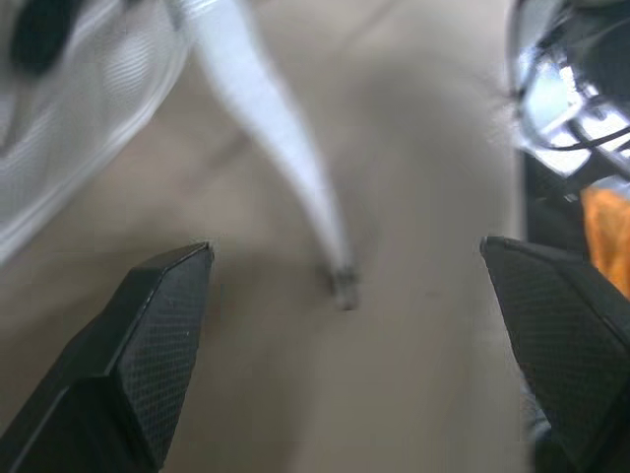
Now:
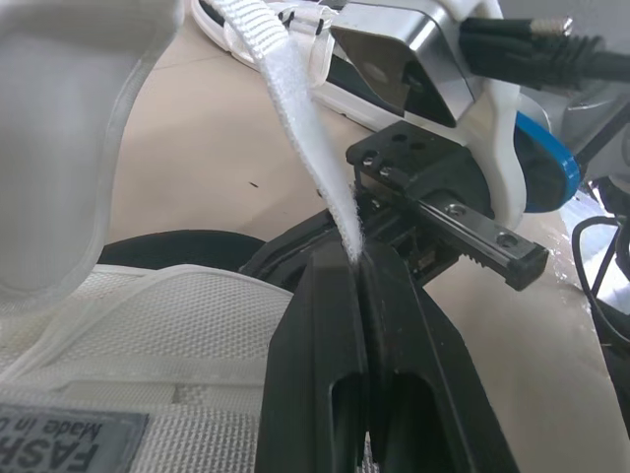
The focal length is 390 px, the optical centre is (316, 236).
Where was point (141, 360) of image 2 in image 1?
out of view
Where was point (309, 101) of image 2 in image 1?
moved
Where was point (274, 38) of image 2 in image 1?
moved
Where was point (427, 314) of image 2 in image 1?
on the gripper
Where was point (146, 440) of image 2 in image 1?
out of view
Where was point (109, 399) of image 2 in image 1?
out of view
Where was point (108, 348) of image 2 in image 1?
out of view
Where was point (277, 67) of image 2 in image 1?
moved
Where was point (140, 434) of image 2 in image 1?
out of view
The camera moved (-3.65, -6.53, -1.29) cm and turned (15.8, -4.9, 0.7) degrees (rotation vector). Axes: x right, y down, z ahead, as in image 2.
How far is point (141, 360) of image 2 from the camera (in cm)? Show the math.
Same point in image 1: out of view, so can't triangulate
Estimated depth ≈ 9.5 cm
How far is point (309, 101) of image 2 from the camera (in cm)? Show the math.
Same point in image 1: it moved, so can't triangulate
Estimated depth ≈ 8.2 cm
